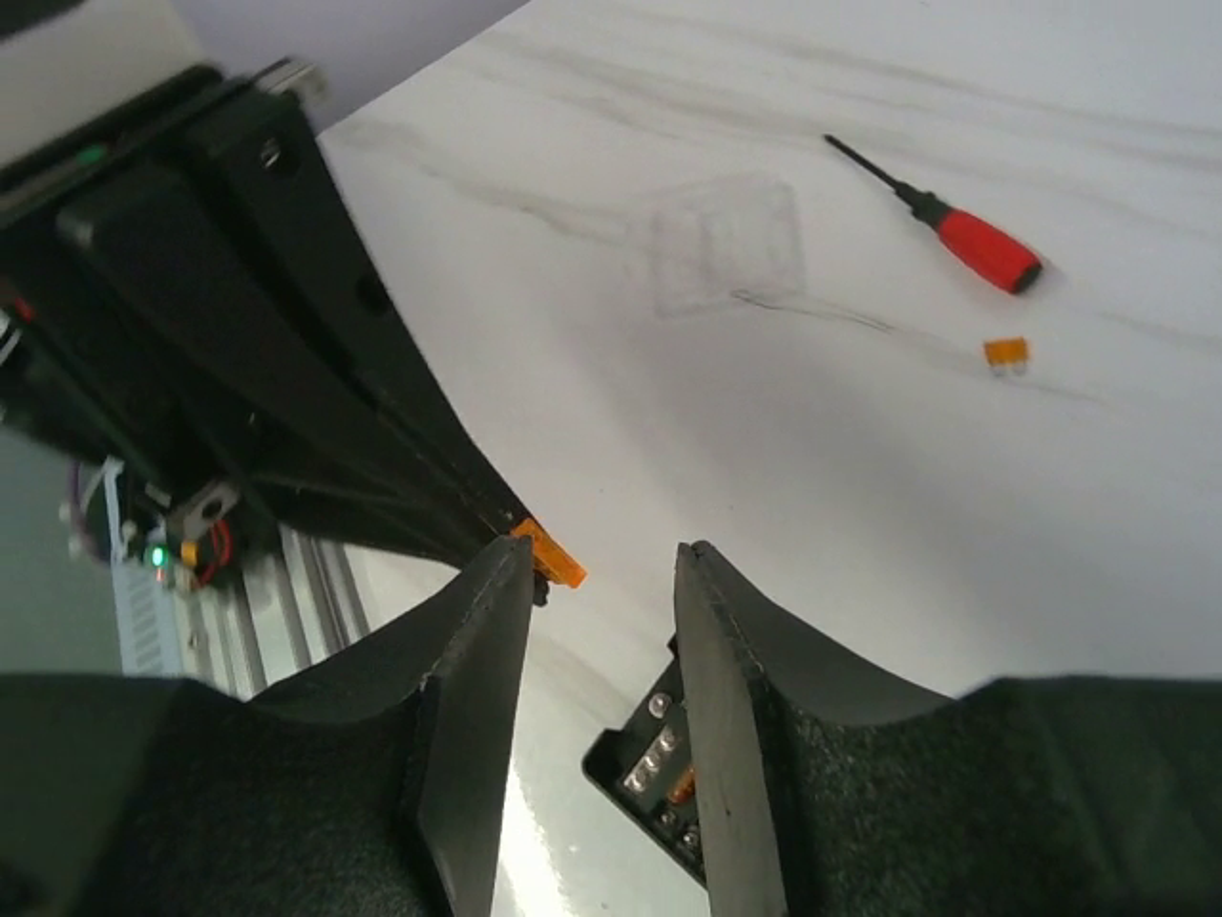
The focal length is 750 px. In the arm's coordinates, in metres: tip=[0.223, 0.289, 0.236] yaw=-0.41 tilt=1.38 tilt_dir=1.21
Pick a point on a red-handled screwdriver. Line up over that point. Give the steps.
Red-handled screwdriver: at (978, 243)
Going straight down, the gripper lands at: (735, 729)
Error right in the image: about 0.146 m
Error up in the image: about 0.227 m
Image right, in the arm's axes = (cos(yaw), sin(yaw)) = (cos(-0.41), sin(-0.41)) = (0.917, -0.399)
Image up, in the arm's axes = (-sin(yaw), cos(yaw)) = (0.399, 0.917)
Move = error right * image right + error up * image up = 0.146 * (0.917, -0.399) + 0.227 * (0.399, 0.917) = (0.224, 0.150) m
Goal = tip + move = (0.223, 0.289) + (0.224, 0.150) = (0.447, 0.439) m
Distance to move = sqrt(0.224^2 + 0.150^2) = 0.270 m
Lined up to begin with (within 0.02 m)? 0.270 >= 0.02, so no
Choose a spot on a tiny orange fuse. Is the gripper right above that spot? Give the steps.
Tiny orange fuse: at (1007, 354)
Going straight down, the gripper lands at: (735, 729)
Error right in the image: about 0.149 m
Error up in the image: about 0.169 m
Image right, in the arm's axes = (cos(yaw), sin(yaw)) = (cos(-0.41), sin(-0.41)) = (0.917, -0.399)
Image up, in the arm's axes = (-sin(yaw), cos(yaw)) = (0.399, 0.917)
Move = error right * image right + error up * image up = 0.149 * (0.917, -0.399) + 0.169 * (0.399, 0.917) = (0.204, 0.096) m
Goal = tip + move = (0.223, 0.289) + (0.204, 0.096) = (0.427, 0.385) m
Distance to move = sqrt(0.204^2 + 0.096^2) = 0.225 m
Lined up (within 0.02 m)? 0.225 >= 0.02, so no
